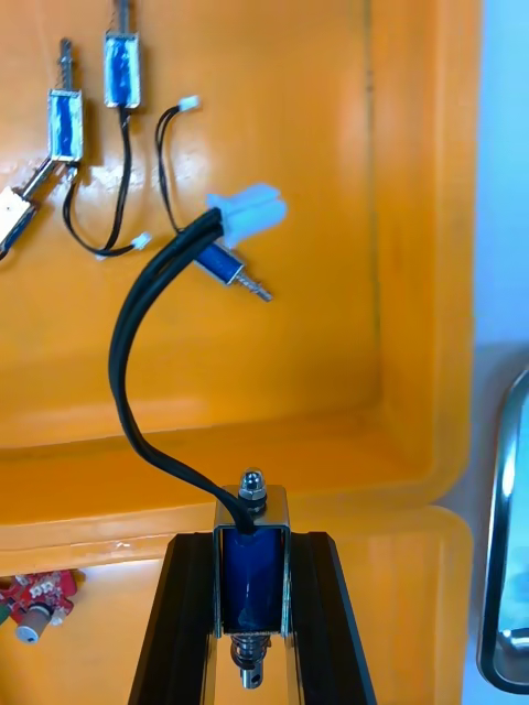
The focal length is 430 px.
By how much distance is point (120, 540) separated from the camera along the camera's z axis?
0.207 meters

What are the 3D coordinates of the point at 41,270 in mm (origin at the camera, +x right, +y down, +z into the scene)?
(-114, -38, 231)

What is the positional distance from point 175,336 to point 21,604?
8.52 inches

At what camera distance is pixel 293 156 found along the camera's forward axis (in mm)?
217

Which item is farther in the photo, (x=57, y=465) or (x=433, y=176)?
(x=57, y=465)

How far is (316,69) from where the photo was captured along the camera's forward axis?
20.6 centimetres

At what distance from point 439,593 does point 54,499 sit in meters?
0.203

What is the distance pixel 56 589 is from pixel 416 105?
0.337m

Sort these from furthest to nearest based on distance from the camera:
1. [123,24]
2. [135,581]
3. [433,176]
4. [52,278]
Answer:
[135,581], [52,278], [123,24], [433,176]

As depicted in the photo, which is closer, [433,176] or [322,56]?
[433,176]

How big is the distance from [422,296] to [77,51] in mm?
195

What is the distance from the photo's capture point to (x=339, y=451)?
22.8 centimetres

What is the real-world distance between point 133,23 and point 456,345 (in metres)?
0.205

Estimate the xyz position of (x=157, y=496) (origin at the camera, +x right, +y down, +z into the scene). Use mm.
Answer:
(-47, 75, 210)

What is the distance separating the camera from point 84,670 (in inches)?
12.55

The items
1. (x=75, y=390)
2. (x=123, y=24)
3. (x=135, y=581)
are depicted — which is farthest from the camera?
(x=135, y=581)

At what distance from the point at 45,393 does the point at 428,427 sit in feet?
0.686

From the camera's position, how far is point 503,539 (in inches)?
10.76

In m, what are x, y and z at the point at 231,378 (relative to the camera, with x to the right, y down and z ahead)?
(-0.013, 0.021, 0.253)

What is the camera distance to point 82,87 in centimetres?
20.5

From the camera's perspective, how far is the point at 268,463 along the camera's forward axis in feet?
0.740

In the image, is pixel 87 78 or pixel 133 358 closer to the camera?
pixel 87 78

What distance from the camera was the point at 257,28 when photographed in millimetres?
200
